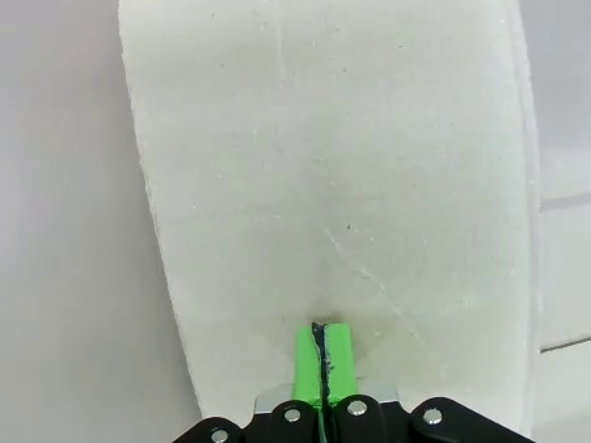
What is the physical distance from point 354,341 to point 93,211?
0.522 feet

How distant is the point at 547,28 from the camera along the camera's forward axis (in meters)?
0.211

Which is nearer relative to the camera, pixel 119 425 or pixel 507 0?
pixel 507 0

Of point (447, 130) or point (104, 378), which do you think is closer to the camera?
point (447, 130)

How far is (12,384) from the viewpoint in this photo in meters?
0.268

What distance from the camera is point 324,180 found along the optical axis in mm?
144

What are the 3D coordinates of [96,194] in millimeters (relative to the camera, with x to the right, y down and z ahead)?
(-106, -14, 237)

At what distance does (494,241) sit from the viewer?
0.138 m

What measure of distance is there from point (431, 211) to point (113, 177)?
0.549ft

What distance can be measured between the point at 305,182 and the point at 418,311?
0.055m

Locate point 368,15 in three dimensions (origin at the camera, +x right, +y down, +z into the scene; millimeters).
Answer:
(21, -60, 128)

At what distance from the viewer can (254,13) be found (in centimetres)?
13.4

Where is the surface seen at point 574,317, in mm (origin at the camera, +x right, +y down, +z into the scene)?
(170, 58, 250)

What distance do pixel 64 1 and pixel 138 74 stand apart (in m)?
0.117

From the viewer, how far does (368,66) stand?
0.432 feet

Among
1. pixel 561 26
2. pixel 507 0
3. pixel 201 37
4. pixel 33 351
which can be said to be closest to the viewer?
pixel 507 0

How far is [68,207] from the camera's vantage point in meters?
0.239

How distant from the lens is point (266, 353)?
6.53 inches

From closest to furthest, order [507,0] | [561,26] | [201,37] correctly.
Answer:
[507,0]
[201,37]
[561,26]

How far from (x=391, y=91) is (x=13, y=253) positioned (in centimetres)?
23.2

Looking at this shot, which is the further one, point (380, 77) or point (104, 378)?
point (104, 378)

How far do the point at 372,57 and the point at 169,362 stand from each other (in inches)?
8.07

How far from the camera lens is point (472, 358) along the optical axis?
14.9 cm
